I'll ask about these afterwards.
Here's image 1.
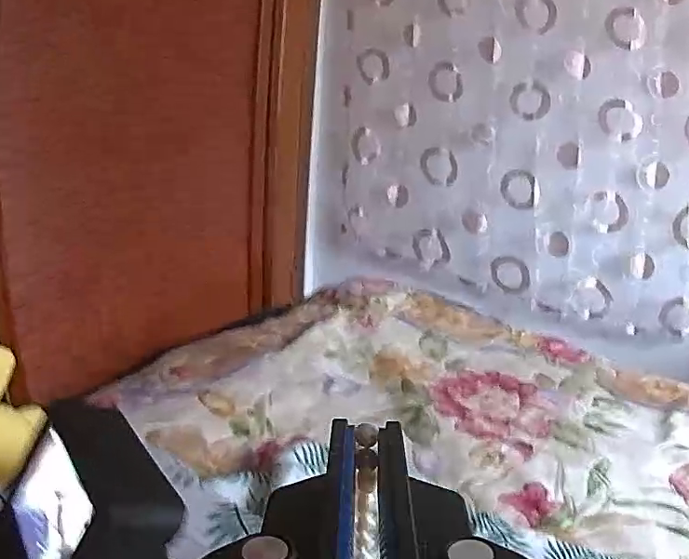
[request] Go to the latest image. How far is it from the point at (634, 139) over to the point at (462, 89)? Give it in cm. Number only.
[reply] 65
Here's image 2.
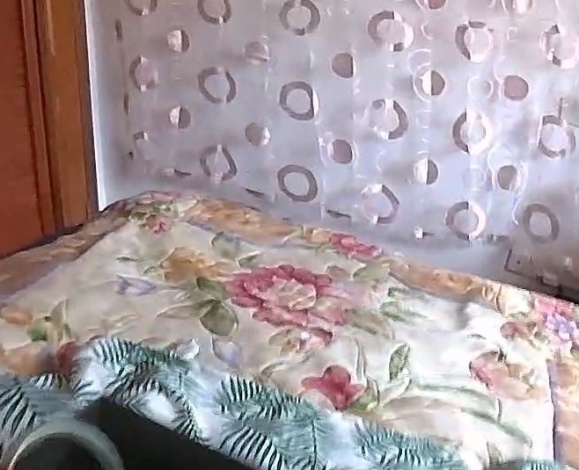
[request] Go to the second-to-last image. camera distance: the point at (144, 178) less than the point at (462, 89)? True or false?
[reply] True.
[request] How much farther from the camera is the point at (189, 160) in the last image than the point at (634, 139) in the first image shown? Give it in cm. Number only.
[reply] 50
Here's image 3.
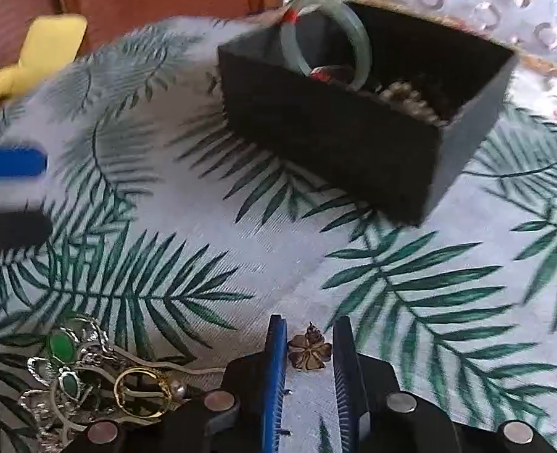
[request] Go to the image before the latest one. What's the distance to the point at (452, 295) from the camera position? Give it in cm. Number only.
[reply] 120
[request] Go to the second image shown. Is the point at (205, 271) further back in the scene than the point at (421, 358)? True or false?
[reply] True.
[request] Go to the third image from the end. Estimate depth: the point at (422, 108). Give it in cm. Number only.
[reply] 210
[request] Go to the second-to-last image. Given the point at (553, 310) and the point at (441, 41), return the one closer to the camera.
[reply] point at (553, 310)
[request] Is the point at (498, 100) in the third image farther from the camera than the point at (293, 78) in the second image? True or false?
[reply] False.
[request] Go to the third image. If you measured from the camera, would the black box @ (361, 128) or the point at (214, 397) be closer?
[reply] point at (214, 397)
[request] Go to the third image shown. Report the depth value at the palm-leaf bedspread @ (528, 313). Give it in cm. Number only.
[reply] 13
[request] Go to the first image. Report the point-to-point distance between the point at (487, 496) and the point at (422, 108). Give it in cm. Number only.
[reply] 161
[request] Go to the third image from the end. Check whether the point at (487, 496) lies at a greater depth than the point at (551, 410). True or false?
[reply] False.
